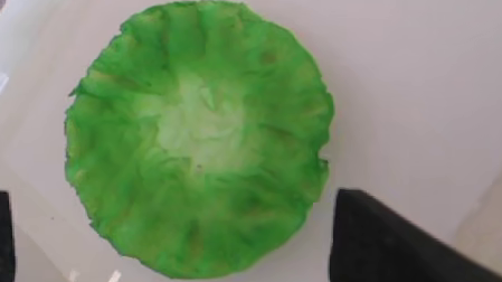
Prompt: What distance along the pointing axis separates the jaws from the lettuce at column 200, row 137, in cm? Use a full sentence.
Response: The axial distance from the jaws to the lettuce at column 200, row 137 is 10.9 cm.

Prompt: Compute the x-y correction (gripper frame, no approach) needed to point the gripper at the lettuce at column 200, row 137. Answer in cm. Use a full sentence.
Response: To line the gripper up with the lettuce at column 200, row 137 in its own frame, it should move 1.3 cm right and 2.7 cm down.

